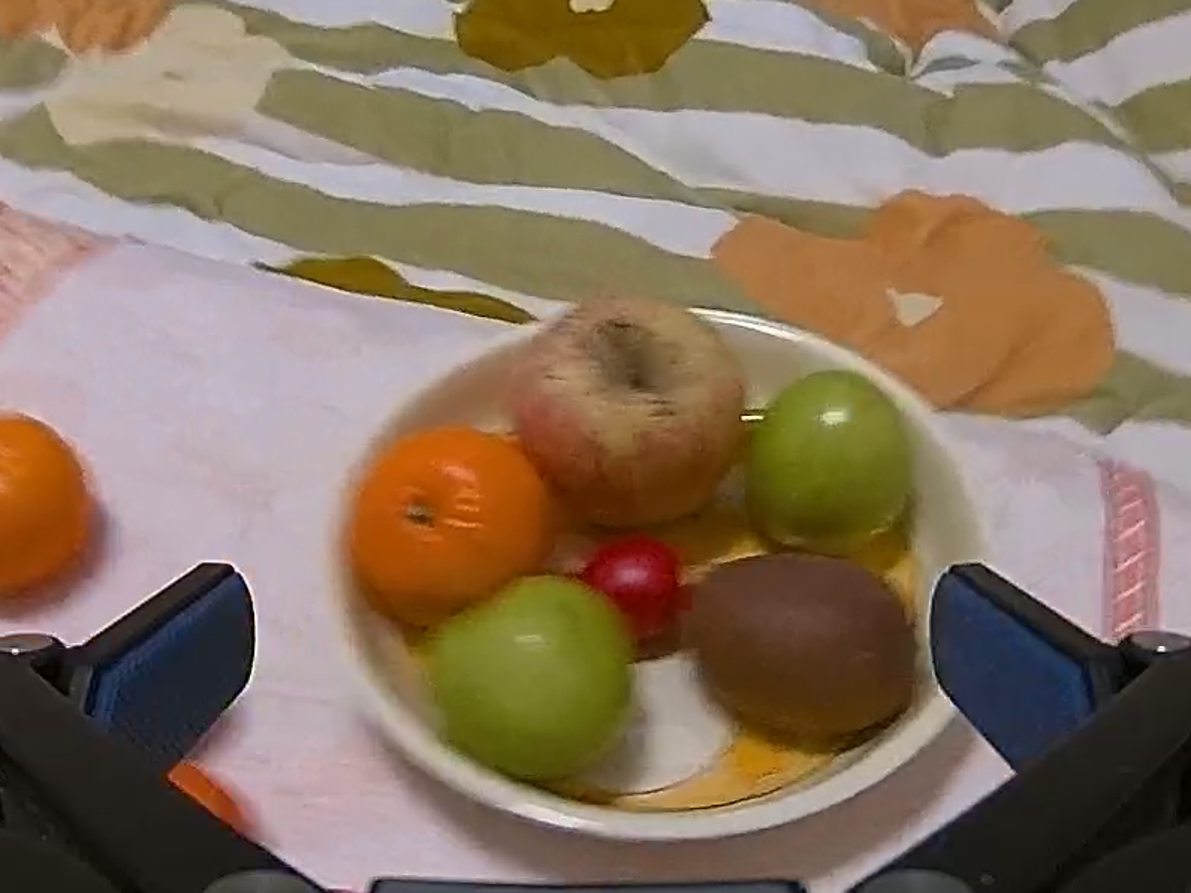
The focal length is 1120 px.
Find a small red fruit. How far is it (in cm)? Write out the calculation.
Pixel: (638, 570)
Edges: (606, 542), (677, 619)
Size in the image = sqrt((677 - 606)^2 + (619 - 542)^2) = 105 px
Physical size: about 3.0 cm
Distance = focal length * physical size / size in the image = 1120 * 3.0 / 105 = 32.0 cm
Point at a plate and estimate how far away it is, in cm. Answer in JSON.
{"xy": [687, 774], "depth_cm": 28.2}
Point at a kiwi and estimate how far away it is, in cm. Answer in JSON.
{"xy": [804, 645], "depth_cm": 27.7}
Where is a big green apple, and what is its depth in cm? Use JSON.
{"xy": [530, 678], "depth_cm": 26.0}
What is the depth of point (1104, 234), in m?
0.743
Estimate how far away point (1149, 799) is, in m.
0.067
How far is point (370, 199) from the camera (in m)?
0.855
